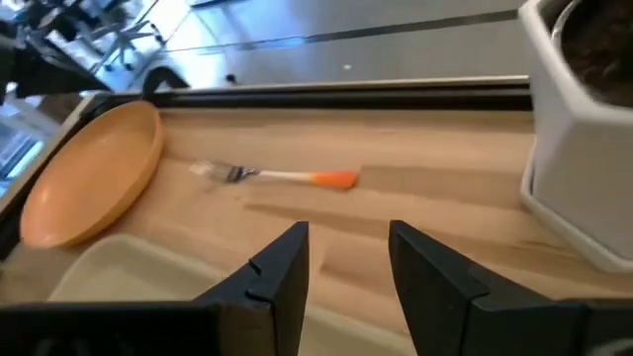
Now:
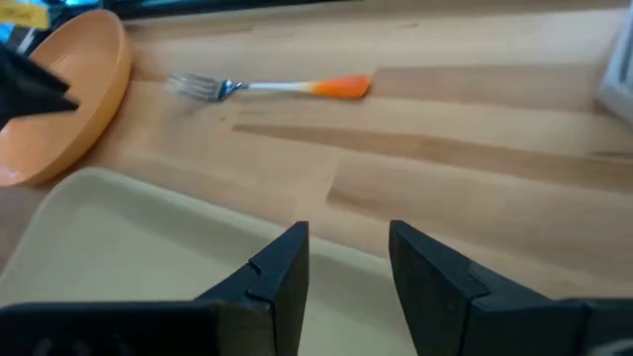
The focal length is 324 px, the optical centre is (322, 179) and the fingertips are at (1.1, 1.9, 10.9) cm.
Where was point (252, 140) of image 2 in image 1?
[260, 218]
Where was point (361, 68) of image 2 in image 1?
[350, 165]
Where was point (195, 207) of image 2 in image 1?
[209, 274]
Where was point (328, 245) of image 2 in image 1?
[321, 312]
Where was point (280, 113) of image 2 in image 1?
[284, 196]
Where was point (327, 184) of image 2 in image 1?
[320, 258]
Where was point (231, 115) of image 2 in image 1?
[244, 195]
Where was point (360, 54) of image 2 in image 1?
[349, 153]
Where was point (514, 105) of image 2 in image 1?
[464, 201]
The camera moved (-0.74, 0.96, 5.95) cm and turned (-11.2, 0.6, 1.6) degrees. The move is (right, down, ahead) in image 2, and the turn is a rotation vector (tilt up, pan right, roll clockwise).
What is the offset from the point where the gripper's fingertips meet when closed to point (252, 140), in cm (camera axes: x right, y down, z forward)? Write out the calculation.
Match in image 1: (260, 218)
Lens distortion: small
Without the rotation = (260, 218) rotated by (11.2, -0.6, -1.6) degrees = (257, 156)
Disparity in y = 156 − 140 = 16 px
Pixels from centre = 156 − 179 = -23 px
Depth = (focal length × move down − pixels from centre × move ahead) / disparity = (324 × 0.96 − (-23) × 5.95) / 16 = (311.04 − (-136.85)) / 16 = 447.89 / 16 = 28.0 cm
Right of the camera = (x − centre x) × depth / focal length = (252 − 322) × 28.0 / 324 = -6.0 cm
Down from the camera = (y − centre y) × depth / focal length = (140 − 179) × 28.0 / 324 = -3.4 cm
From the fingertips = (right, down, depth) − fingertips = (-6.0, -3.4, 28.0) − (1.1, 1.9, 10.9) = (-7.1, -5.3, 17.1) cm
Between the fingers? no
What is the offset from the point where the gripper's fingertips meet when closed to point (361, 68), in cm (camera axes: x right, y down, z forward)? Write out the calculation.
Match in image 1: (350, 165)
Lens distortion: small
Without the rotation = (350, 165) rotated by (11.2, -0.6, -1.6) degrees = (346, 99)
Disparity in y = 99 − 68 = 31 px
Pixels from centre = 99 − 179 = -80 px
Depth = (focal length × move down − pixels from centre × move ahead) / disparity = (324 × 0.96 − (-80) × 5.95) / 31 = (311.04 − (-476)) / 31 = 787.04 / 31 = 25.4 cm
Right of the camera = (x − centre x) × depth / focal length = (361 − 322) × 25.4 / 324 = 3.1 cm
Down from the camera = (y − centre y) × depth / focal length = (68 − 179) × 25.4 / 324 = -8.7 cm
From the fingertips = (right, down, depth) − fingertips = (3.1, -8.7, 25.4) − (1.1, 1.9, 10.9) = (2.0, -10.6, 14.5) cm
Between the fingers? no
